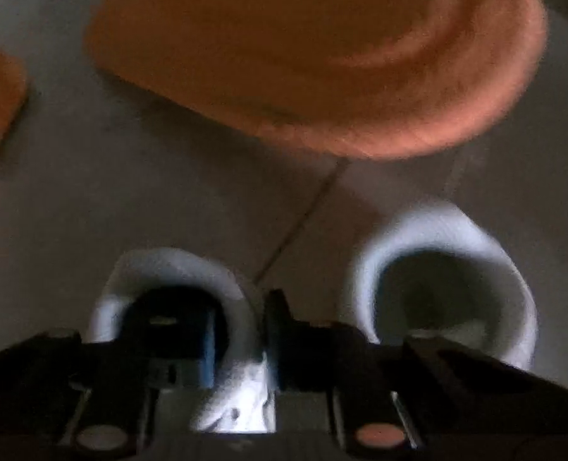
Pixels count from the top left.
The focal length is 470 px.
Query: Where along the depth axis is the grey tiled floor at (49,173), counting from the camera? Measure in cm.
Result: 23.5
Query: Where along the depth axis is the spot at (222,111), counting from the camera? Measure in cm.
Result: 17.9
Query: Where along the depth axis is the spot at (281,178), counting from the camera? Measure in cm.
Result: 22.3
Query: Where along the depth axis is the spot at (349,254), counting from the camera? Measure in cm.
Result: 20.6
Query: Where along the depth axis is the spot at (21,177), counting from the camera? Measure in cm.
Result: 23.6
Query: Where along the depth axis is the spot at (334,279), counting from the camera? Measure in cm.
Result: 20.2
